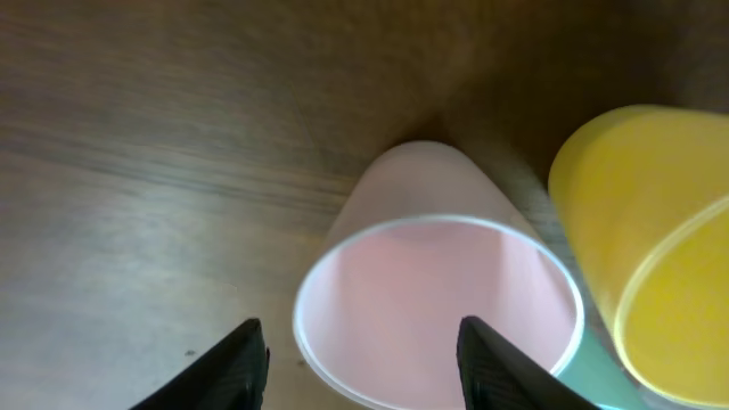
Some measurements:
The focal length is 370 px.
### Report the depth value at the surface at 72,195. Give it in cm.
19.6

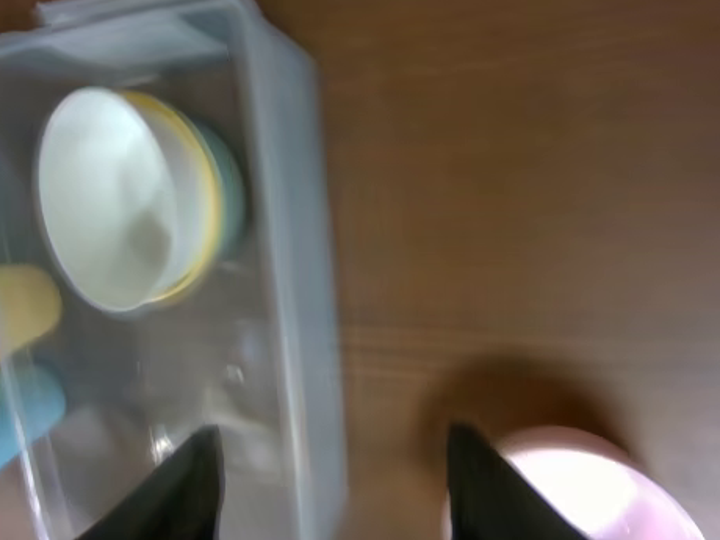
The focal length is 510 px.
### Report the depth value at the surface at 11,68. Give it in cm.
27.2

